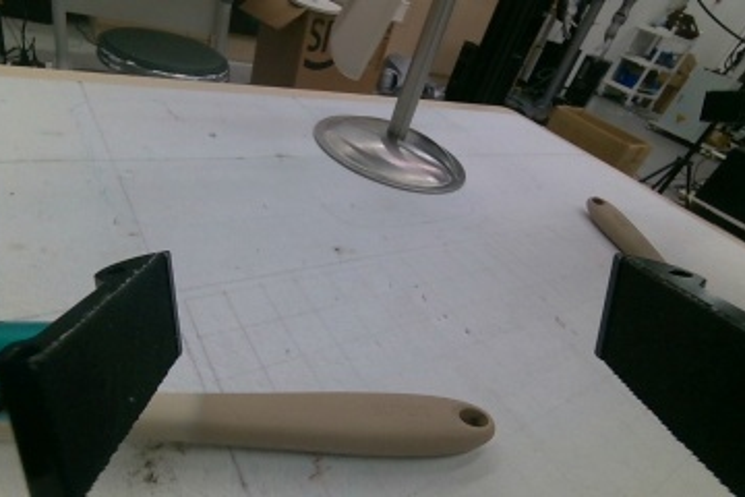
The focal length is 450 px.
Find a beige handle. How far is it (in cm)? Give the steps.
Location: (388, 425)
Endpoints: (312, 394), (312, 452)
Size in the image = 452 - 394 = 58 px
Real size: about 2.0 cm
Distance = focal length * real size / size in the image = 450 * 2.0 / 58 = 15.5 cm
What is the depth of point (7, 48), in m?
1.50
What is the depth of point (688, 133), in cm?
342.6
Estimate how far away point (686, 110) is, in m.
3.40
